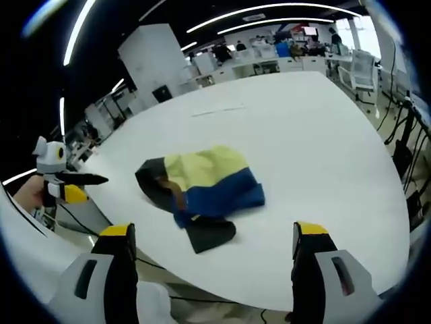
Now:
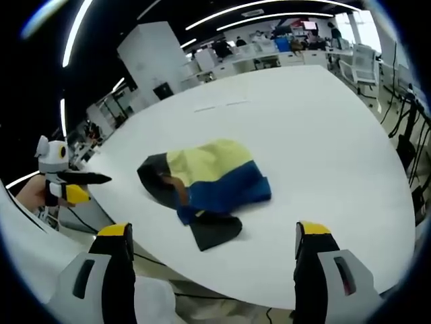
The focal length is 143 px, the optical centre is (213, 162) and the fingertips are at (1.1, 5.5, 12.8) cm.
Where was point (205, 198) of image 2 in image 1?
[201, 203]
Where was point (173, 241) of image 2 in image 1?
[169, 244]
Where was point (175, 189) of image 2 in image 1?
[172, 193]
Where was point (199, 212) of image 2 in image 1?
[195, 216]
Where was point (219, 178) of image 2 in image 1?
[215, 184]
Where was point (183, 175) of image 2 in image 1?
[180, 179]
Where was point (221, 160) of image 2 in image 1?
[217, 166]
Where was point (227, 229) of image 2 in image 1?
[222, 233]
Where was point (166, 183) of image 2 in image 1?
[163, 187]
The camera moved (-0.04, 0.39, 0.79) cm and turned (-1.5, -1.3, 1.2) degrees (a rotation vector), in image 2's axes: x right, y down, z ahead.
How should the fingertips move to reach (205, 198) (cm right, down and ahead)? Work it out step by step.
Match in image 1: (201, 203)
Lens distortion: small
With the camera's turn undone = (201, 203) rotated by (1.5, 1.3, -1.2) degrees = (205, 199)
Disparity in y = 199 - 198 = 1 px, too small to triangulate
Estimated depth ≈ 23.0 cm
Right of the camera ≈ -1.3 cm
Down from the camera ≈ 6.0 cm
From the fingertips = (right, down, depth) - fingertips = (-1.3, 6.0, 23.0) - (1.1, 5.5, 12.8) = (-2.4, 0.5, 10.2) cm
Between the fingers? no
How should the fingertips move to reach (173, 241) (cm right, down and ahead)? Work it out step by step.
Match in image 1: (169, 244)
Lens distortion: too large to triangulate
Estimated depth ≈ 22.4 cm
Right of the camera ≈ -7.3 cm
Down from the camera ≈ 14.5 cm
From the fingertips = (right, down, depth) - fingertips = (-7.3, 14.5, 22.4) - (1.1, 5.5, 12.8) = (-8.4, 9.0, 9.6) cm
Between the fingers? no
